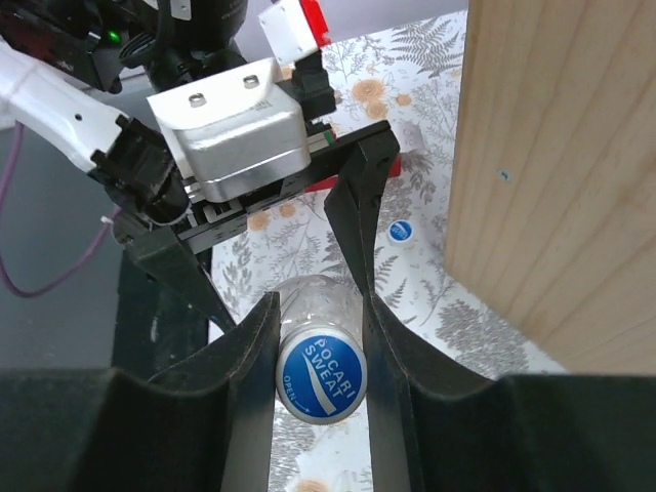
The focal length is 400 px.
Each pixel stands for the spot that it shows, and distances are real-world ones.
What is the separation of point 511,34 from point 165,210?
436mm

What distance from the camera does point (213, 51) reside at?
0.199 meters

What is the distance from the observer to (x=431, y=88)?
54.6 centimetres

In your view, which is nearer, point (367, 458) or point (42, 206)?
point (367, 458)

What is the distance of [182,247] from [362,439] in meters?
0.283

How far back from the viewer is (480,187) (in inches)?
10.37

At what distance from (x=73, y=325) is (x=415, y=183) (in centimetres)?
46.7

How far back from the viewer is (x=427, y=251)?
0.447 m

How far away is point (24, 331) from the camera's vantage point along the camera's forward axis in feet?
1.715

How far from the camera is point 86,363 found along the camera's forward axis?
1.579 feet

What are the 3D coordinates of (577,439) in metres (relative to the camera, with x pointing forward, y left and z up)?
(0.031, -0.019, -0.015)

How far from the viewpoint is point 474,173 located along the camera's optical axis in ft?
0.846

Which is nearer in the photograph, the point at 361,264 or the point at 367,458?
the point at 361,264

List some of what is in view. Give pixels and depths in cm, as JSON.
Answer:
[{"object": "blue cap", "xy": [321, 375], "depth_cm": 12.4}]

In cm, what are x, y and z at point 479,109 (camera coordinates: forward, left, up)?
(21.1, -8.0, 7.5)

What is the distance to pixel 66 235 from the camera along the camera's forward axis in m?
0.579

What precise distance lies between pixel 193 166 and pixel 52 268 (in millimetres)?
548

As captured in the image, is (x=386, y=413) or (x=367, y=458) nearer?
(x=386, y=413)
